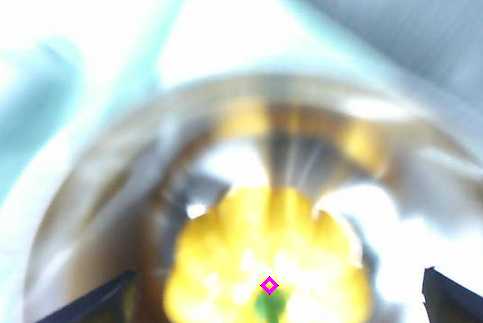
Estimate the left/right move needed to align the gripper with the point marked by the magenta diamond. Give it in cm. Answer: Left by 0.5 centimetres
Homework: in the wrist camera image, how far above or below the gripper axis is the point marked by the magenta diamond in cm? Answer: Down by 1.6 centimetres
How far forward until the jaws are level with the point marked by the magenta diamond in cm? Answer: 2.2 centimetres
